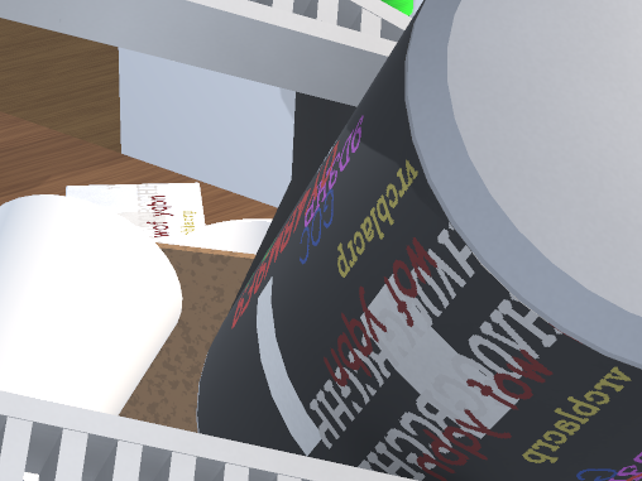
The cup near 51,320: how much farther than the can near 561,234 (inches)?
16.9 inches
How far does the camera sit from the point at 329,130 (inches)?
18.6 inches
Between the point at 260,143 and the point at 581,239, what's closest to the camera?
the point at 581,239
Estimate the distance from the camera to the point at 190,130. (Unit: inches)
61.4 inches
